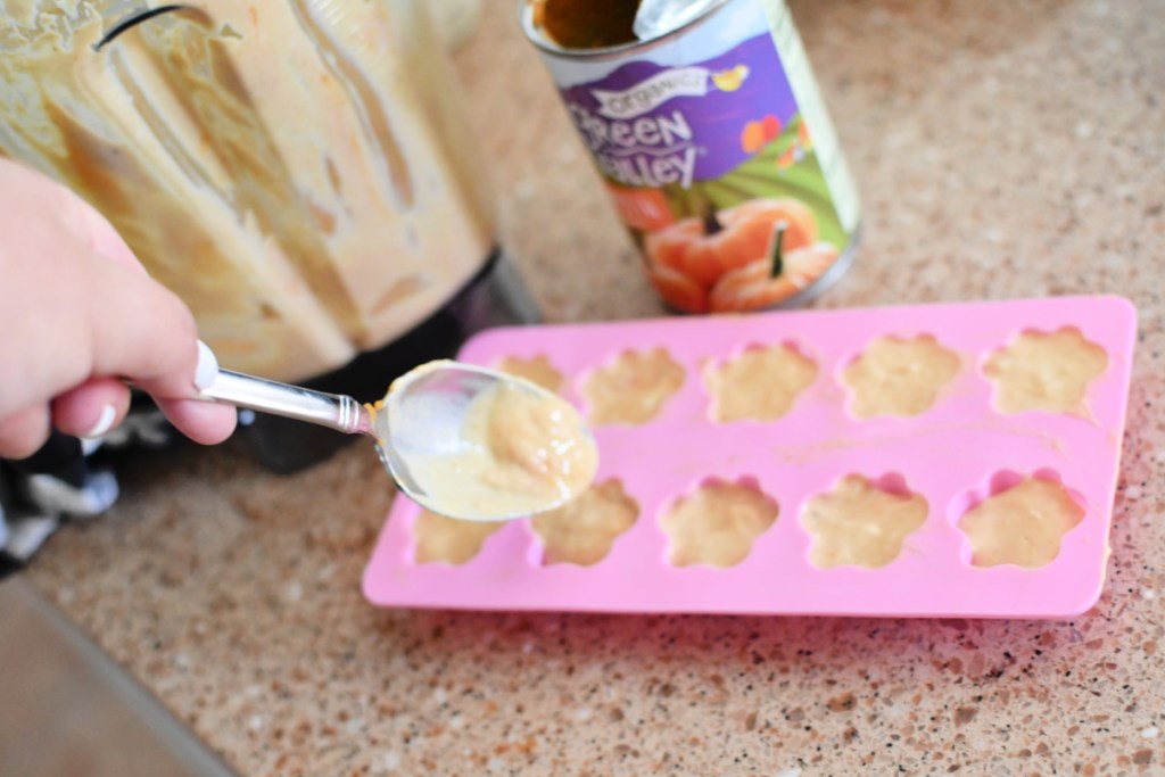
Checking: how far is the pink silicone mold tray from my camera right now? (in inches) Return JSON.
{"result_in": 20.1}
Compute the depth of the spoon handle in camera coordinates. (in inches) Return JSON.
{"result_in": 17.9}
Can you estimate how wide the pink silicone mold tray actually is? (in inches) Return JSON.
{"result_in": 3.4}
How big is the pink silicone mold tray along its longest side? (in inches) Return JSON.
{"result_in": 8.5}
